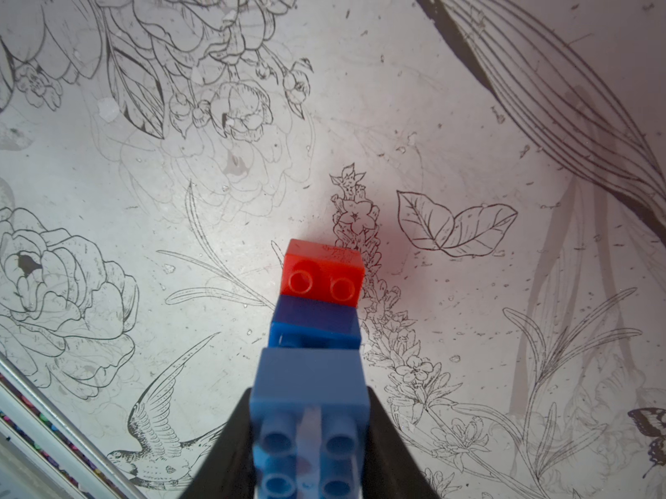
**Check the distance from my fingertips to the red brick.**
4.2 cm.

